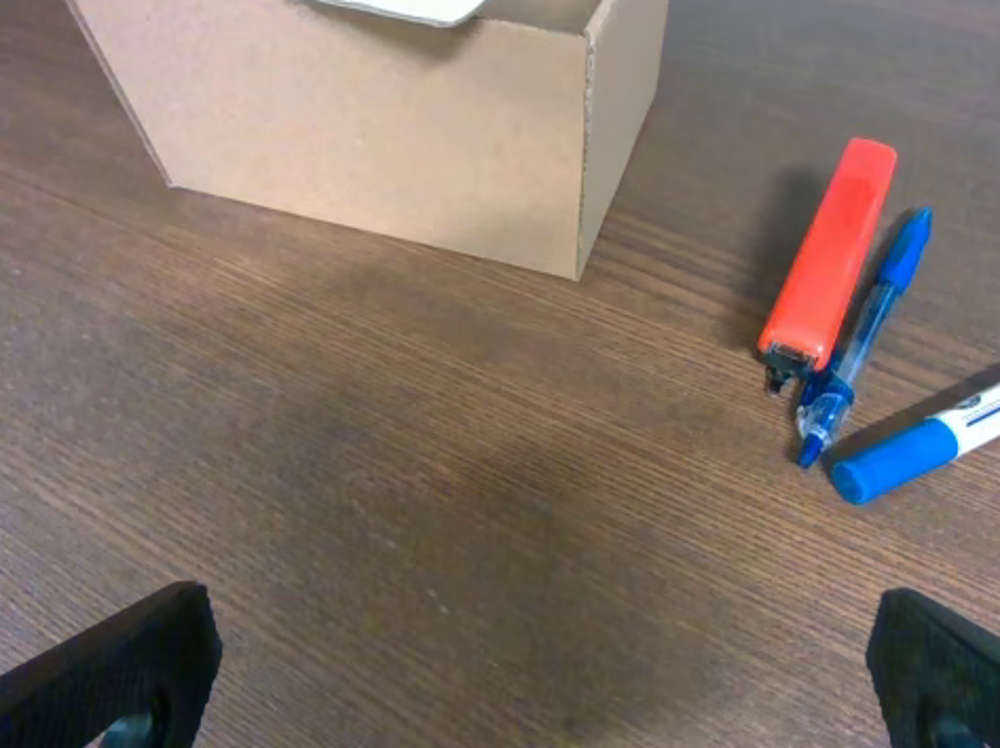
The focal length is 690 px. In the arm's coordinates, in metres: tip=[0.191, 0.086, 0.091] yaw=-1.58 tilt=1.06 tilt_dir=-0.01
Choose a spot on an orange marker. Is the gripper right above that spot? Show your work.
Orange marker: at (798, 337)
Where the gripper would land: (544, 735)
Error right in the picture: about 0.081 m
Error up in the picture: about 0.112 m
Picture right, in the arm's axes = (cos(yaw), sin(yaw)) = (cos(-1.58), sin(-1.58)) = (-0.009, -1.000)
Picture up, in the arm's axes = (-sin(yaw), cos(yaw)) = (1.000, -0.009)
Move = error right * picture right + error up * picture up = 0.081 * (-0.009, -1.000) + 0.112 * (1.000, -0.009) = (0.111, -0.082) m
New position = tip + move = (0.191, 0.086) + (0.111, -0.082) = (0.302, 0.004) m
Distance to move = sqrt(0.111^2 + (-0.082)^2) = 0.138 m
Lined up (within 0.02 m)? 0.138 >= 0.02, so no
